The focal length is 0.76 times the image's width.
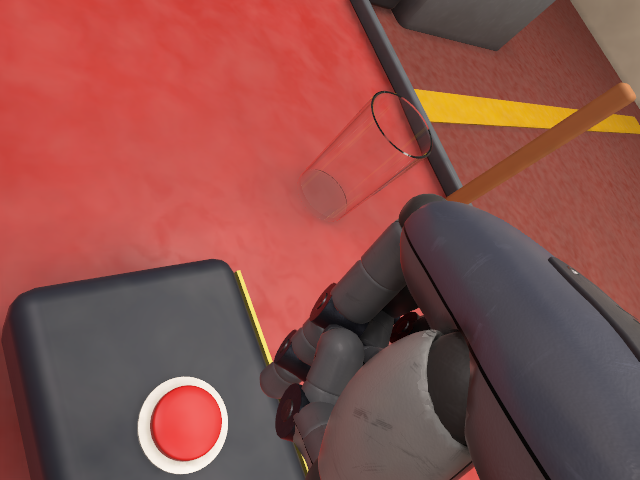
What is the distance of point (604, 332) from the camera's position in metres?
0.084

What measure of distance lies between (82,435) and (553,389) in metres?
0.245

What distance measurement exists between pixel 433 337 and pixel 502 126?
3138 mm

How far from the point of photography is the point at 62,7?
443mm

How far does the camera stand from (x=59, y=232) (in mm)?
355

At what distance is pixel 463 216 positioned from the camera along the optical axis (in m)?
0.123

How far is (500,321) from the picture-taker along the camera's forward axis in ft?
0.296

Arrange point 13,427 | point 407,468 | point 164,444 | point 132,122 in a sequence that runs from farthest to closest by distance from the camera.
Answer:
1. point 132,122
2. point 13,427
3. point 164,444
4. point 407,468

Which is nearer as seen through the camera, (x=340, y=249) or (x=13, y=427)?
(x=13, y=427)

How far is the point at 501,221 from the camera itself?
4.97 inches

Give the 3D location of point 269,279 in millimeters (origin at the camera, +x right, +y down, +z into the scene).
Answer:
(-46, 36, 441)

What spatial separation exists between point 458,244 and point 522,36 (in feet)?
14.587

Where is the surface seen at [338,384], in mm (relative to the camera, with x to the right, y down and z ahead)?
(6, 43, 147)

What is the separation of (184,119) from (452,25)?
288.8cm

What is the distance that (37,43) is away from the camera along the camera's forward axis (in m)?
0.413

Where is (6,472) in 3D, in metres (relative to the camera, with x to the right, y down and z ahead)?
(-0.179, 0.133, 0.280)

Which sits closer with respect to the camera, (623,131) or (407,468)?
(407,468)

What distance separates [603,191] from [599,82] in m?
1.774

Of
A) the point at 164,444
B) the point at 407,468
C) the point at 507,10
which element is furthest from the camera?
the point at 507,10

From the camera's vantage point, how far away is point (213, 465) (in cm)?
27.7

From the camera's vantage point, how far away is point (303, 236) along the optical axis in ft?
1.598

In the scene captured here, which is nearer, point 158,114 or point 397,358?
point 397,358

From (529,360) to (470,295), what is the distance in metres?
0.020
